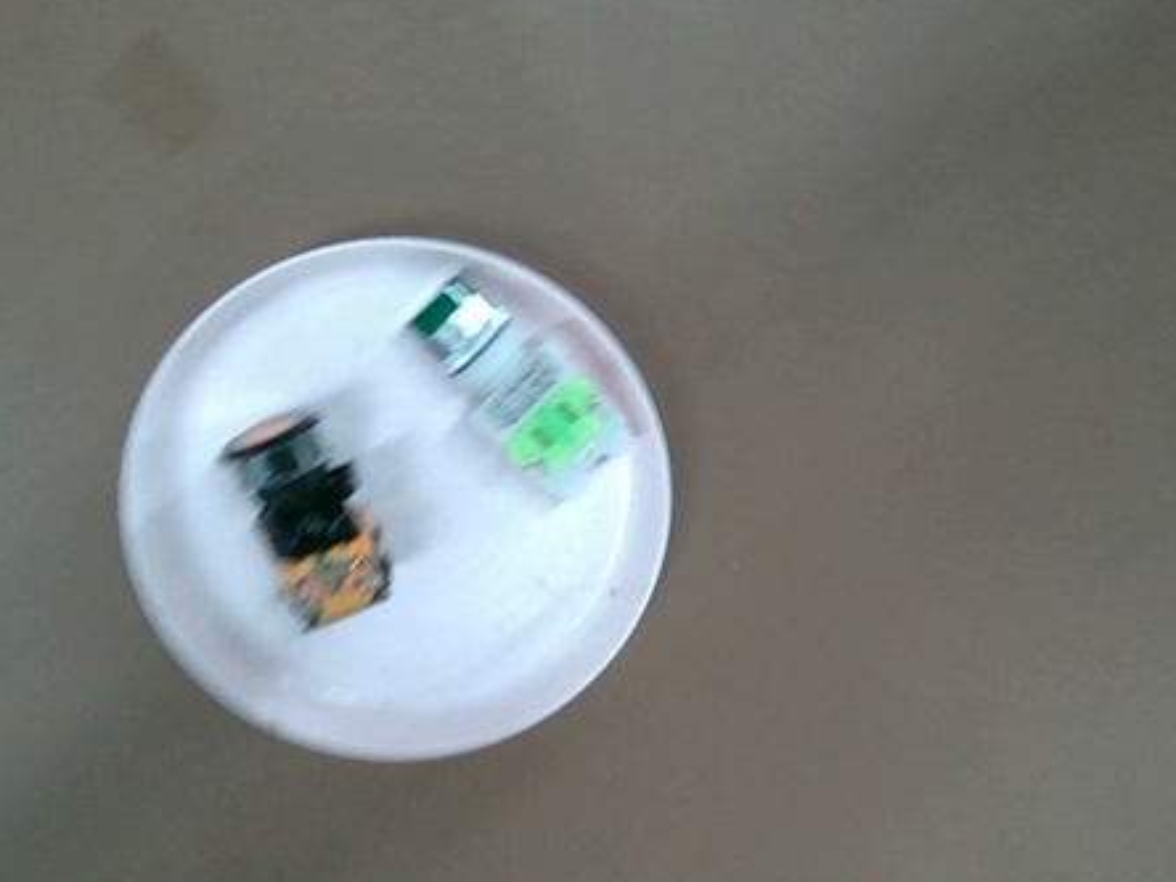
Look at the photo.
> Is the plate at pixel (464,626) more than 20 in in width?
no
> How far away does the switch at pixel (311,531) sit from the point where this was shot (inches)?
13.3 in
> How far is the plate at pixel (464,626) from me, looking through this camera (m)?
0.386 m
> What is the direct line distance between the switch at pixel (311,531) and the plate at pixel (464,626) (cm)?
7.5 cm
